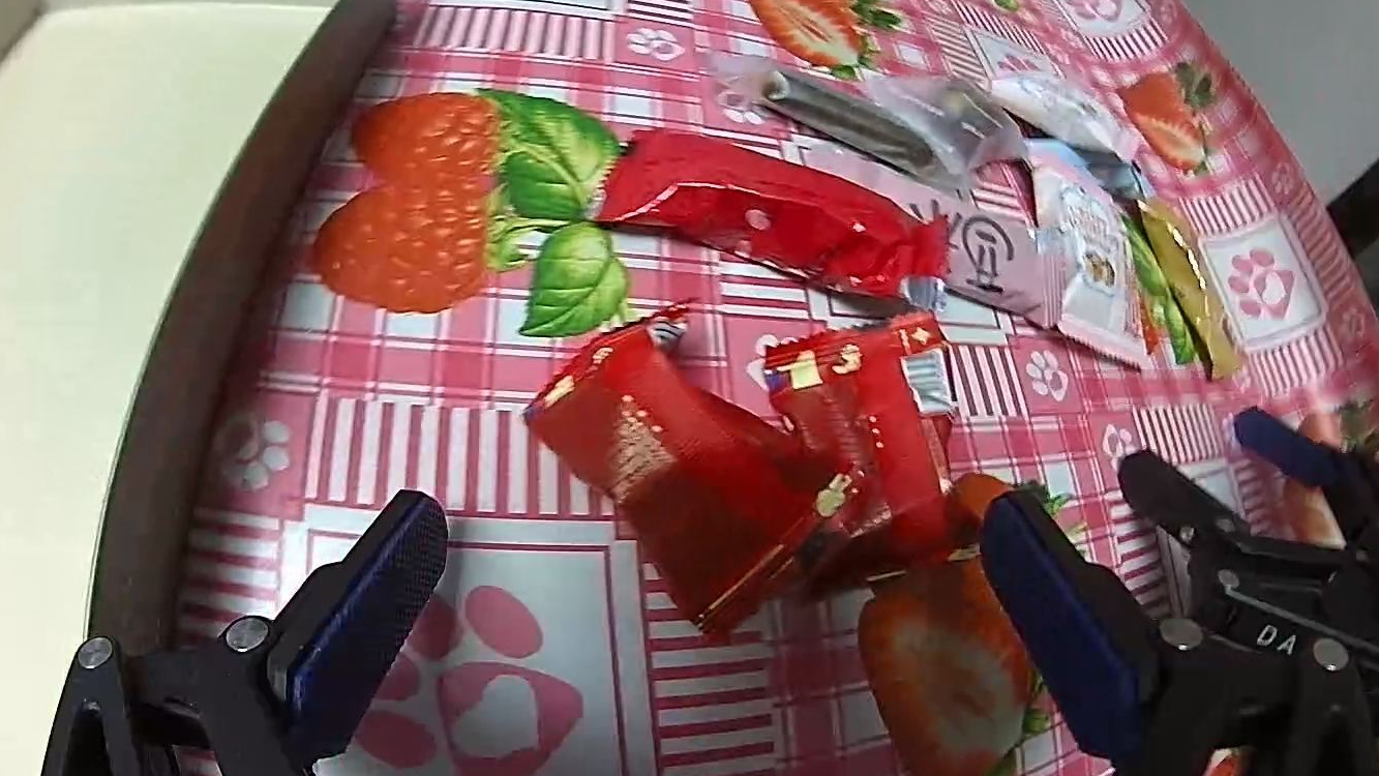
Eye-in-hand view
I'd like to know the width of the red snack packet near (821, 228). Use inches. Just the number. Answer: 1.1
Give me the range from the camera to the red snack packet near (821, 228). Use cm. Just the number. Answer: 15.8
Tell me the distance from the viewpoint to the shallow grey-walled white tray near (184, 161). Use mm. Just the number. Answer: 130
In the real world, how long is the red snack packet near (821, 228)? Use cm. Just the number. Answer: 9.3
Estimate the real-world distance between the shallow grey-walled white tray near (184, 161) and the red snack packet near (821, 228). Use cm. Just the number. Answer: 18.1
